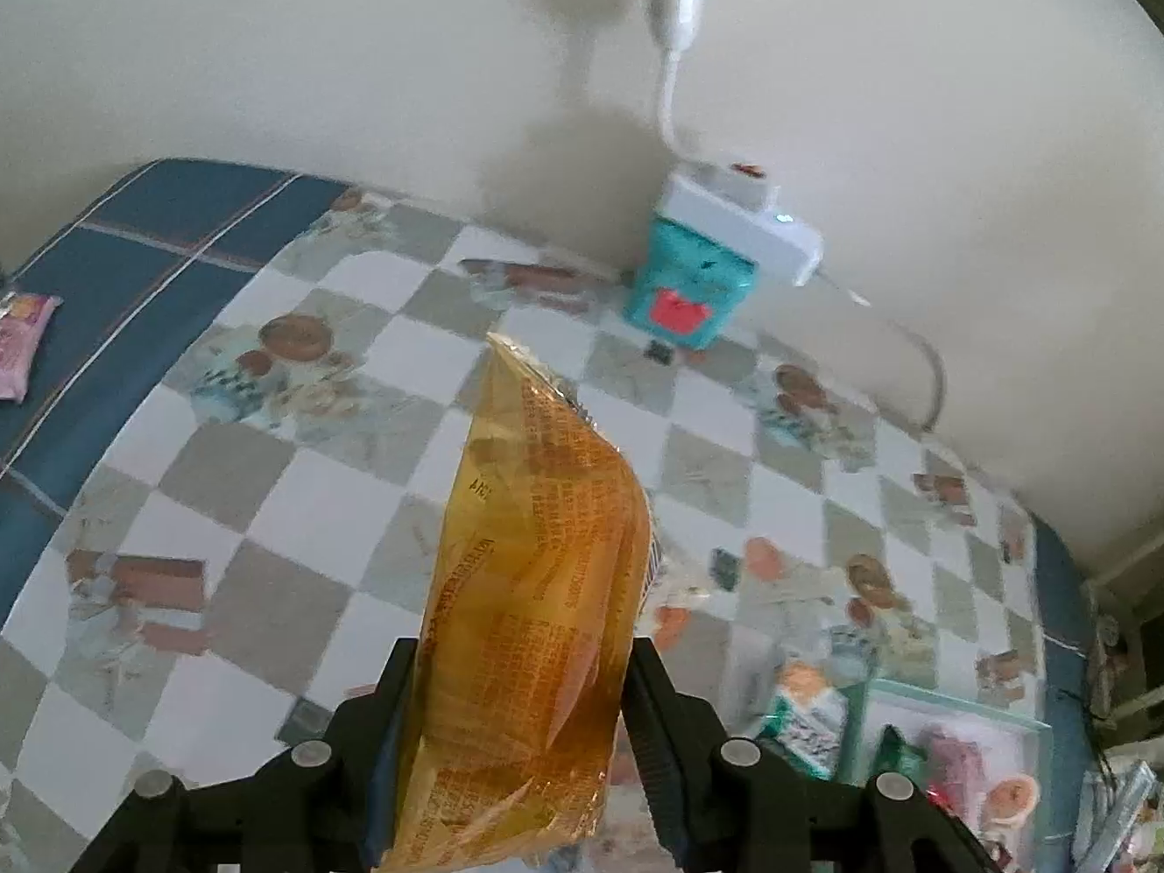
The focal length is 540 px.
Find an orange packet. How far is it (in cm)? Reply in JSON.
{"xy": [535, 641], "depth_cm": 9.4}
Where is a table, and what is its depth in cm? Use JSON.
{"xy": [242, 510], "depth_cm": 25.4}
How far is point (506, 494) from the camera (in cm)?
10.2
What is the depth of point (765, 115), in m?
0.264
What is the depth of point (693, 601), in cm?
26.7
